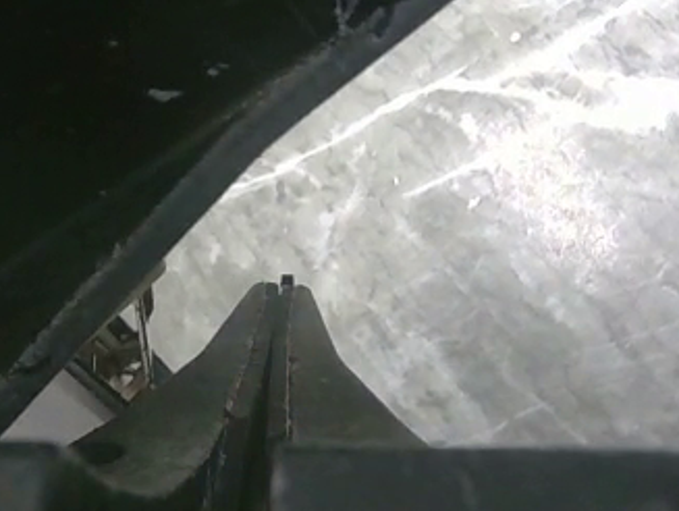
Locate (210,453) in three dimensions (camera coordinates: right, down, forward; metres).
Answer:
(-0.012, 0.018, 0.075)

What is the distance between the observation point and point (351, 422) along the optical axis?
8.5 cm

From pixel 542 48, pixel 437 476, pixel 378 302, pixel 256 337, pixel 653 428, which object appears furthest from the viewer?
pixel 378 302

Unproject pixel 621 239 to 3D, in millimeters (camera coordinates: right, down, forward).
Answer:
(74, -4, 215)

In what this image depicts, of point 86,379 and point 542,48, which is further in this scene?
point 86,379

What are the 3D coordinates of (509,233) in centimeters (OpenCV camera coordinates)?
(4.9, -0.7, 23.6)

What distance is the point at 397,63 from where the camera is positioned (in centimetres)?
26.4

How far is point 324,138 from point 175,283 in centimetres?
9.4

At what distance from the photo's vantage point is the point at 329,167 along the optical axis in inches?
11.06

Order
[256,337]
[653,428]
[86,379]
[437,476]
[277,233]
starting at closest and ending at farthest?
[437,476]
[256,337]
[653,428]
[277,233]
[86,379]

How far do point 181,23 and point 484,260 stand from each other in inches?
7.83

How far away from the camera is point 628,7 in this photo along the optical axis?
8.52 inches

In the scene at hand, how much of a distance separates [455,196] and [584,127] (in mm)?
44

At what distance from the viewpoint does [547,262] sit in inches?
9.00

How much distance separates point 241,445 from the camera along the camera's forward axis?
7.9 centimetres

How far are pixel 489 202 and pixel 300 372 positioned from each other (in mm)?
151

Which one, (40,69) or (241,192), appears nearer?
(40,69)

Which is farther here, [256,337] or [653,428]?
[653,428]

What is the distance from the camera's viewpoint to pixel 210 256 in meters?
0.32

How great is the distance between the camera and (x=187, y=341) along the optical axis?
0.32 meters

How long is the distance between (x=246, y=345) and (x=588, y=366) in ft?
0.45

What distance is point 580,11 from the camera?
8.84 inches

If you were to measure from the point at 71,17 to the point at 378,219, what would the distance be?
22.1 centimetres
